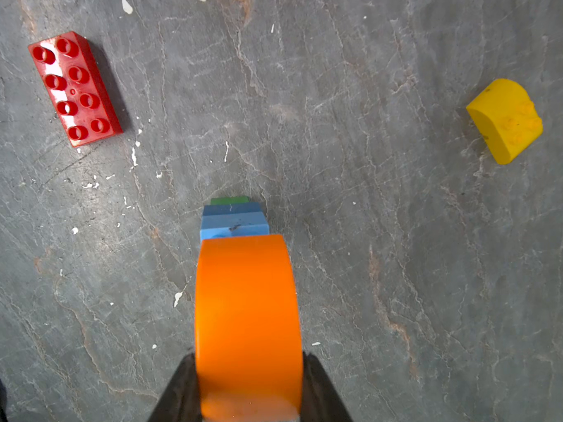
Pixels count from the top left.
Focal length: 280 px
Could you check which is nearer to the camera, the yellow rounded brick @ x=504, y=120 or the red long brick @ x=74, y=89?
The red long brick.

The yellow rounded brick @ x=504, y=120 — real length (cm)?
5.9cm.

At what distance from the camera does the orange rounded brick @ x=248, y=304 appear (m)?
0.088m.

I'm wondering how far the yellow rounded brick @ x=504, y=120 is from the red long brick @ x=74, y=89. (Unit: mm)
328mm.

